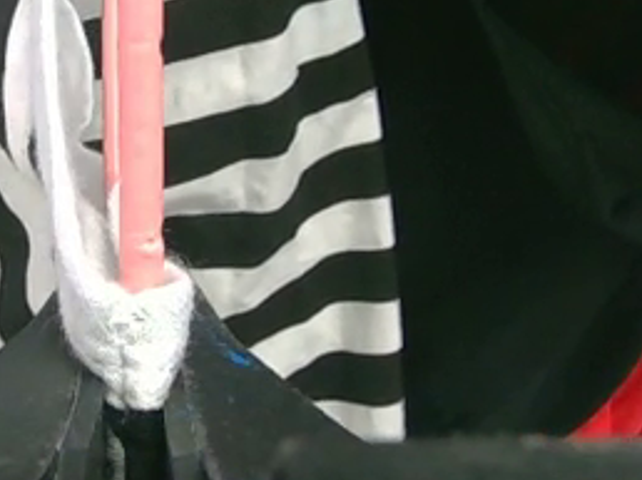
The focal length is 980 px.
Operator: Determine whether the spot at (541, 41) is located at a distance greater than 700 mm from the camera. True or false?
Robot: False.
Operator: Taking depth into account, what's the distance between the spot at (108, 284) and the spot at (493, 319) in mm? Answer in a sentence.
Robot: They're about 291 mm apart.
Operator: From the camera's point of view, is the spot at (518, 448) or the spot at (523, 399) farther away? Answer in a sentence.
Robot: The spot at (523, 399) is deeper.
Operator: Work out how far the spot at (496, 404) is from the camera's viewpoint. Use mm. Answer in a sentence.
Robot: The camera is 383 mm from the spot at (496, 404).
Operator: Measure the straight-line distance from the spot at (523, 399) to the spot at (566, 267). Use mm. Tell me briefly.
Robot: Approximately 56 mm.
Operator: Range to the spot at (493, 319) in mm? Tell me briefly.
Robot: About 381 mm from the camera.
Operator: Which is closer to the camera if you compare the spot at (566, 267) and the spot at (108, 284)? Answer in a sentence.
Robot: I'd say the spot at (108, 284).
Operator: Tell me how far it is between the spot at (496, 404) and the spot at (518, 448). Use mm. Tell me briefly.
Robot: Around 355 mm.
